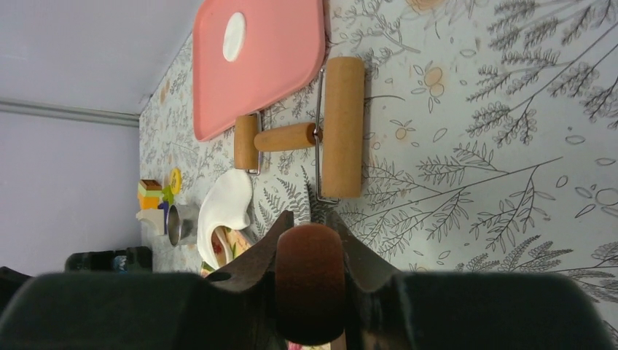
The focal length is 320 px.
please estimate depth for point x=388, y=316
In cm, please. 4.6 cm
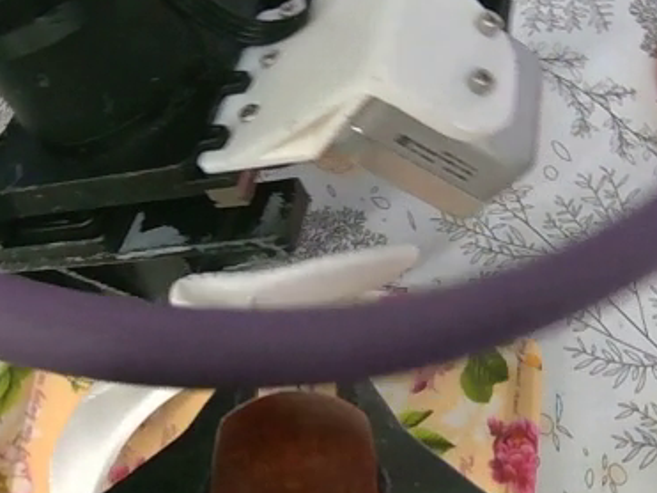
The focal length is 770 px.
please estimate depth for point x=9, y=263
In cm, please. 21.8 cm
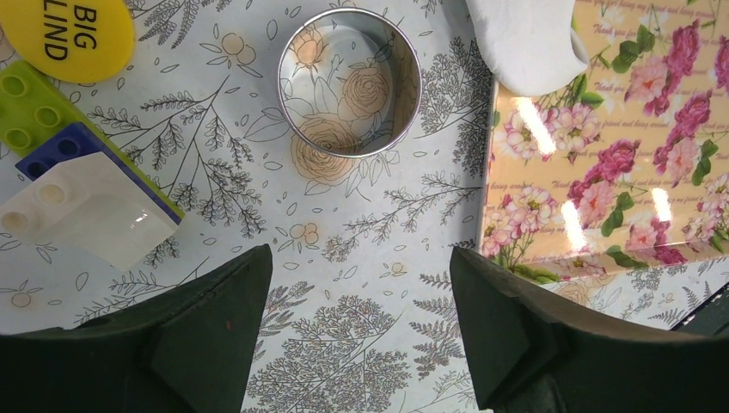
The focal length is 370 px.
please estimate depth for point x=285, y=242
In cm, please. 22.4 cm
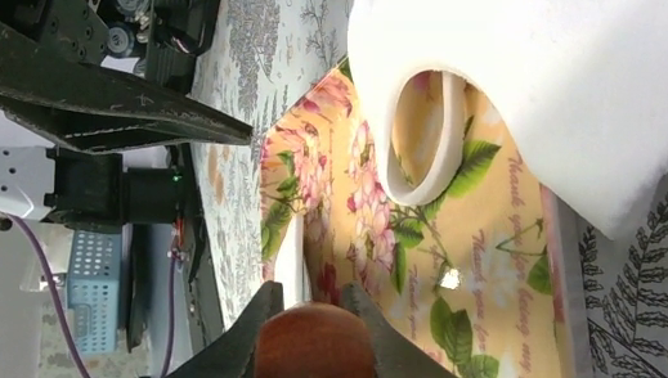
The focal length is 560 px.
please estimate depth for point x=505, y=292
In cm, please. 15.5 cm
